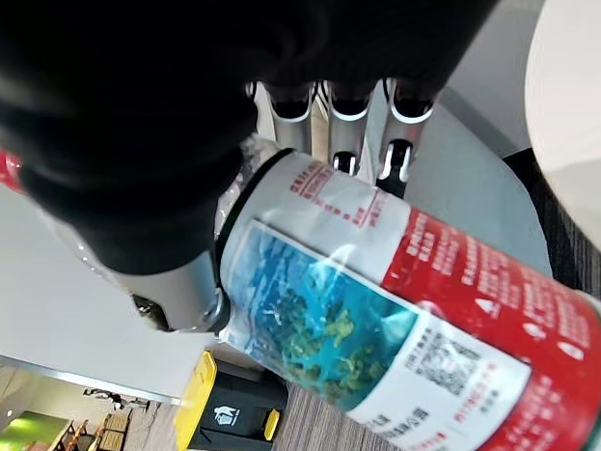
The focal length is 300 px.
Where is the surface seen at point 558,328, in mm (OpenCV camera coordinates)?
(74, 30, 90)

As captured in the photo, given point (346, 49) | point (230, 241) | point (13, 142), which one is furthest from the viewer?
point (230, 241)

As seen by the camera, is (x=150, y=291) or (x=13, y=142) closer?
(x=13, y=142)

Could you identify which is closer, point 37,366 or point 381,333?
point 381,333

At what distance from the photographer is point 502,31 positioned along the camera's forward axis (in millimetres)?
663

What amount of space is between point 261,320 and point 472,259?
0.068 metres

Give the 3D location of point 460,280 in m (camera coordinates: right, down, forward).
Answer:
(0.047, 0.016, 0.092)

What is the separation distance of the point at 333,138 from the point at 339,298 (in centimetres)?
8.4

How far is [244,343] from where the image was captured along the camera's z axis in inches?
4.17

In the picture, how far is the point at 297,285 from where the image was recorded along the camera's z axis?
90 mm

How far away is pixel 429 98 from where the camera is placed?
0.372 feet

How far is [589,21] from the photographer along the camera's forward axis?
219 millimetres

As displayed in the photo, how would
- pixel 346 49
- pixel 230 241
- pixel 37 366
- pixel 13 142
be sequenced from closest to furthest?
1. pixel 13 142
2. pixel 346 49
3. pixel 230 241
4. pixel 37 366

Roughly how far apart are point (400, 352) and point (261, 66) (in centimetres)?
7.7

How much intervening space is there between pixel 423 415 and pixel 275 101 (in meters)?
0.115

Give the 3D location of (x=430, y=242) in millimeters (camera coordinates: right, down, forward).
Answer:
(41, 6, 98)

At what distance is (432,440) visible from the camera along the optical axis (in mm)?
92

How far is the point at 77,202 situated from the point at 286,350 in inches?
2.74

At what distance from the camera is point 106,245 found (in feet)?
0.195

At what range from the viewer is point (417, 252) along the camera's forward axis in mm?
95

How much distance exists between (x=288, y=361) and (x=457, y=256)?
0.204 feet

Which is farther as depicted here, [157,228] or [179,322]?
[179,322]

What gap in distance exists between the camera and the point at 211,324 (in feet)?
0.326
